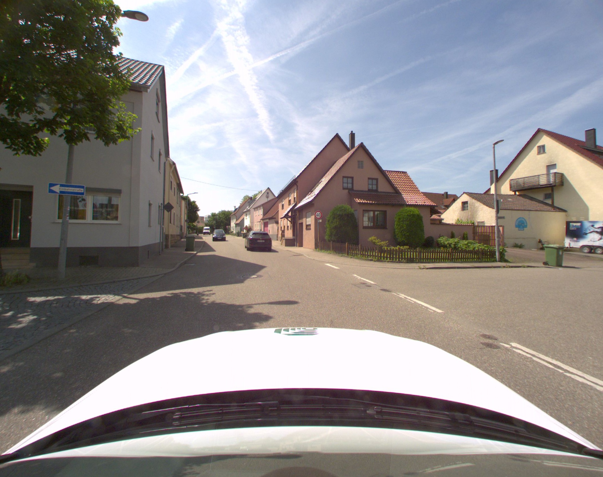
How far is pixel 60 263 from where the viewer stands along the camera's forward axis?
8.75 m

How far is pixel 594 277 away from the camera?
10.5 metres

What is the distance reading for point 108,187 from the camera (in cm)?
930

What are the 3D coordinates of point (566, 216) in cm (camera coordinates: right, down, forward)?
(2489, -207, 2582)

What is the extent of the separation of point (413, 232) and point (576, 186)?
1984 cm

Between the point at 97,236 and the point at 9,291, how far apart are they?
379 cm

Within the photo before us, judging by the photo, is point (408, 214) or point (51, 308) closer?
point (51, 308)

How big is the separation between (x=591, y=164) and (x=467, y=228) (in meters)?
14.1

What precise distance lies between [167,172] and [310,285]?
58.7ft

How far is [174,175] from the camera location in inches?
963

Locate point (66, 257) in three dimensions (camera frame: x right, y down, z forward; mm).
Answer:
(-8053, 646, 8840)

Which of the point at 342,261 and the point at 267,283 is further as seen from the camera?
the point at 342,261

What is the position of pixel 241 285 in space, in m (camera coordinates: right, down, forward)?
(-1.68, 1.27, 7.32)

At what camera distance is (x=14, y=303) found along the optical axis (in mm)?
5137

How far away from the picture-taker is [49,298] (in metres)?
5.64

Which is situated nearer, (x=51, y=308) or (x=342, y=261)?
(x=51, y=308)

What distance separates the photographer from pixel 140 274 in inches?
337

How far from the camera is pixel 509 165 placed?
97.4ft

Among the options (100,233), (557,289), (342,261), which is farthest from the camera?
(342,261)

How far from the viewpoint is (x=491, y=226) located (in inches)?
889

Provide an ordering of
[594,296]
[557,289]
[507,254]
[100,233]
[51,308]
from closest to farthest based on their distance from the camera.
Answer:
[51,308], [594,296], [557,289], [100,233], [507,254]

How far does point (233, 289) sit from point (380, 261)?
8839 mm

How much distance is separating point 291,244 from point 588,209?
2681cm
